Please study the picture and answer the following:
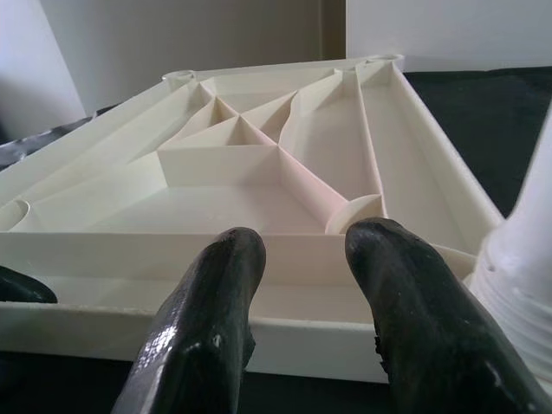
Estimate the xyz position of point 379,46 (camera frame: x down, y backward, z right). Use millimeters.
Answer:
(-220, -473, 141)

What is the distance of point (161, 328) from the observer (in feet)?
0.20

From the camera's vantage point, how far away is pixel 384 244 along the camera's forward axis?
0.08 meters

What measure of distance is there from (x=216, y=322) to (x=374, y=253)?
42mm

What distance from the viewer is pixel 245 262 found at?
0.08 meters

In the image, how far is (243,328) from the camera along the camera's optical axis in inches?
2.87

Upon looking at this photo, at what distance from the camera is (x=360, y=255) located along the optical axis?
91mm

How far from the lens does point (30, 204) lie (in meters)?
0.20

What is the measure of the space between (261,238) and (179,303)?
0.137 feet

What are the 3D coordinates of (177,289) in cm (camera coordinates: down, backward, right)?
(1.7, -7.1, -2.0)

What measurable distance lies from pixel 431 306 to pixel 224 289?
3.8 centimetres

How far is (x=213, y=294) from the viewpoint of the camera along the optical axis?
0.07 metres

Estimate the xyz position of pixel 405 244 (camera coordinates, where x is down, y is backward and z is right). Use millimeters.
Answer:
(8, -76, 28)

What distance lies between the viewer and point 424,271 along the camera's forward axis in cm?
6.8

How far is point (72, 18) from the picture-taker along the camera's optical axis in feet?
2.81
